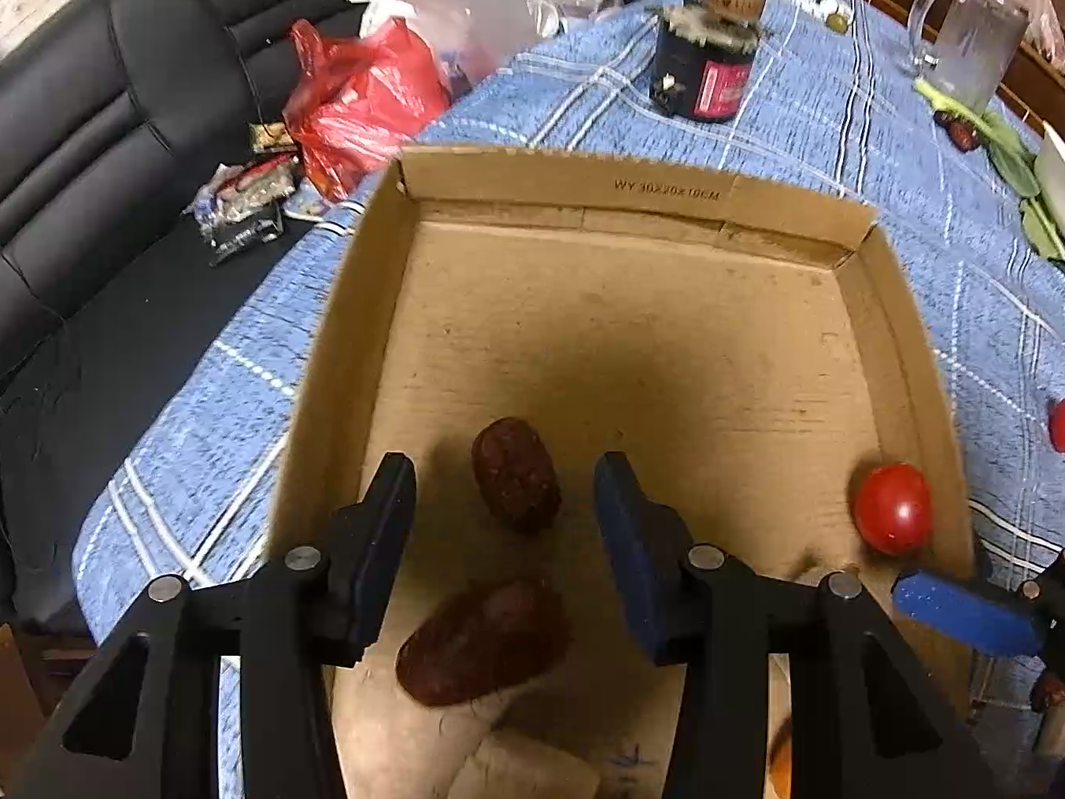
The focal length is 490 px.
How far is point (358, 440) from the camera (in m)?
0.143
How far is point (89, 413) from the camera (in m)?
0.536
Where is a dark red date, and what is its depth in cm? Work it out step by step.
Position in the image: (515, 483)
Opposite edges: (480, 495), (552, 459)
Size in pixels = sqrt((552 - 480)**2 + (495 - 459)**2) = 80 px
Real size ~ 2.2 cm
Depth = focal length * real size / size in pixels = 490 * 2.2 / 80 = 13.5 cm
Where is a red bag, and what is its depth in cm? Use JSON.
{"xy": [362, 98], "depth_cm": 53.6}
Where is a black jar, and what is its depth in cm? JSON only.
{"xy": [708, 68], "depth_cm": 21.0}
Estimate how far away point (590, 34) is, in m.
0.267
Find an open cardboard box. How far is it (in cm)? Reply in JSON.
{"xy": [914, 328], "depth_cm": 13.7}
